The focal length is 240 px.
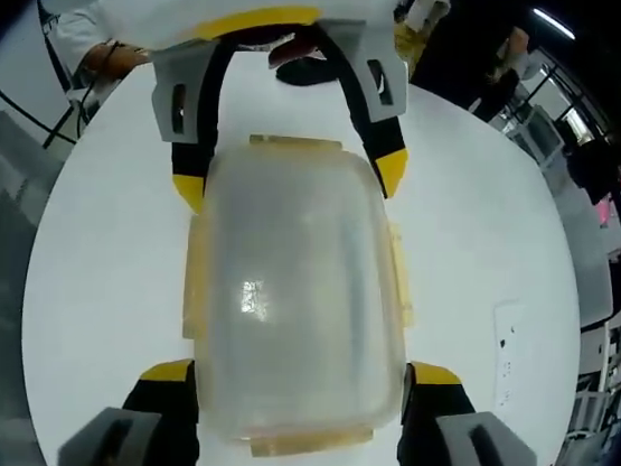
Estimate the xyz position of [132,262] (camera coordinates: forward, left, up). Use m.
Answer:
(0.162, 0.154, -0.023)

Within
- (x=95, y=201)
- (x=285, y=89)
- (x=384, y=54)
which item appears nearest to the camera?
(x=384, y=54)

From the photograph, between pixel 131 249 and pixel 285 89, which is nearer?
pixel 131 249

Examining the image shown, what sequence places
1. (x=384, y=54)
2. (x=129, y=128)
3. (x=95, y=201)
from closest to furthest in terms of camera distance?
(x=384, y=54), (x=95, y=201), (x=129, y=128)

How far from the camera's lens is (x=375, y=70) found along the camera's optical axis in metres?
0.090

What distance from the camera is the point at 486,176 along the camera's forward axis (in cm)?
33.1

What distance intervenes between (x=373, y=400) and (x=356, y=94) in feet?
0.571

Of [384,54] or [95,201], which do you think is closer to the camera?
[384,54]

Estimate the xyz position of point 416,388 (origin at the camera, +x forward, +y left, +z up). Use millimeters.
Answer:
(73, -44, -61)

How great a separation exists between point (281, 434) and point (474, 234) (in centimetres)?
30.8

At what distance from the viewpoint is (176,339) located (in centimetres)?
14.7

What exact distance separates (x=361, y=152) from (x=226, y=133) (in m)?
0.157

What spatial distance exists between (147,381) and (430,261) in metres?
0.252

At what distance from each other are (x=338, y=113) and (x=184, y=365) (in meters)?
0.318

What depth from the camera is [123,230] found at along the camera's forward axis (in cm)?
17.0

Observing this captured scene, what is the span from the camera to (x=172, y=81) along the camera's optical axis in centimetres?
7.7

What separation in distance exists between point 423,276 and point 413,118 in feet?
0.892

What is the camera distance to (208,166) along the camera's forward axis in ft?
0.402

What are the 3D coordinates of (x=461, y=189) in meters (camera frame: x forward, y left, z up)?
(0.289, -0.219, 0.066)

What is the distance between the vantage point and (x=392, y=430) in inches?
5.79

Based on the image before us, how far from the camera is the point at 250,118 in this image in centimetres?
25.4

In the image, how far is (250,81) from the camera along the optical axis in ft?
0.956

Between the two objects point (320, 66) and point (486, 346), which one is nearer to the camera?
point (486, 346)
